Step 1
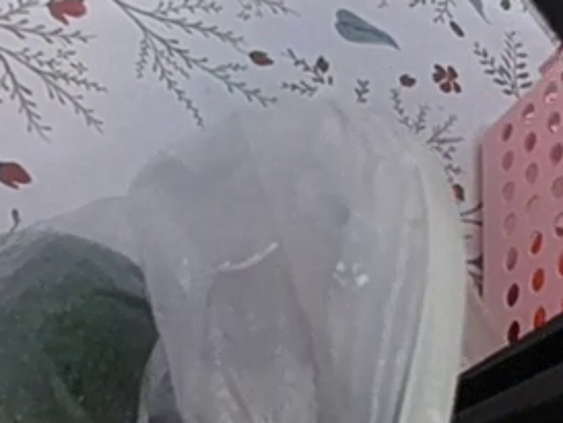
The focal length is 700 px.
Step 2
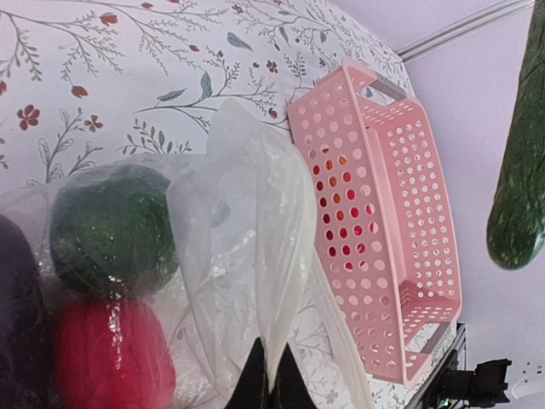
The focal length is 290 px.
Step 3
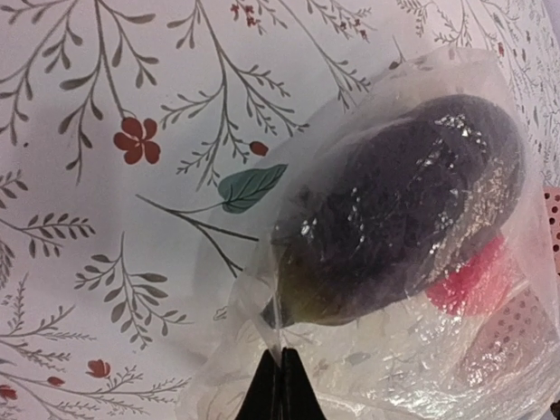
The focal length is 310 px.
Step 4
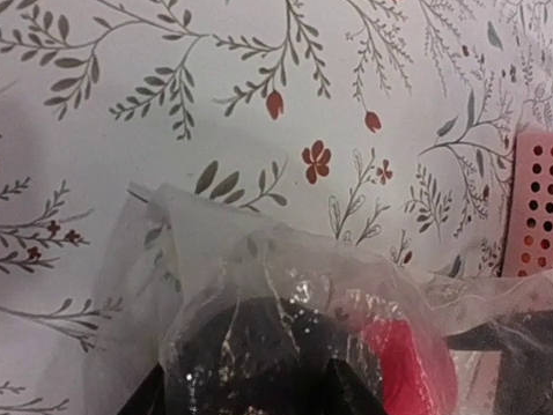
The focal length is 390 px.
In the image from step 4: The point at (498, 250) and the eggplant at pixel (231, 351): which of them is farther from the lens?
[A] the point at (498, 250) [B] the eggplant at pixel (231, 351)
A
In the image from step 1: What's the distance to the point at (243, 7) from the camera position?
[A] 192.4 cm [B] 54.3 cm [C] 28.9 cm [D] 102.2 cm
C
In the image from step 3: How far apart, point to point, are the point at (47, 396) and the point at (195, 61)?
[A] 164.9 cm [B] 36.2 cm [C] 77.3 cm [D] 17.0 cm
D
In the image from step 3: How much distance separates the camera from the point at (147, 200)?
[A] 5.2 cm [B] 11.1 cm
B
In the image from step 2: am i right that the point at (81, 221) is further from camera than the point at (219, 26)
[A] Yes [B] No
B
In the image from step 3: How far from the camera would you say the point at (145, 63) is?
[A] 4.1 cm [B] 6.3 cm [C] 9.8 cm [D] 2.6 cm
C
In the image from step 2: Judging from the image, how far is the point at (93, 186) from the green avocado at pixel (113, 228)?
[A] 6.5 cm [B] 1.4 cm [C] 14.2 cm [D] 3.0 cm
D
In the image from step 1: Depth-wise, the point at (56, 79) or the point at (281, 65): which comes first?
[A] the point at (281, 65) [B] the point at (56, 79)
B
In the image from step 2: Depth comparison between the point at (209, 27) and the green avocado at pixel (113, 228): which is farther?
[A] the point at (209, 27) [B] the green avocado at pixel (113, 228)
A
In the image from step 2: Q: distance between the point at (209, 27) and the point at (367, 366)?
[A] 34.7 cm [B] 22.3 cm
A
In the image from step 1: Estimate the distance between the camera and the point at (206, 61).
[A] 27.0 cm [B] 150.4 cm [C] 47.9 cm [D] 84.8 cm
A
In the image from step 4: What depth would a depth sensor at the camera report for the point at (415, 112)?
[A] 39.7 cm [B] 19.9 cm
B
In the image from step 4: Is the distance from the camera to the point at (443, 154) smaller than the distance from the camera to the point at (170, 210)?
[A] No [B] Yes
A
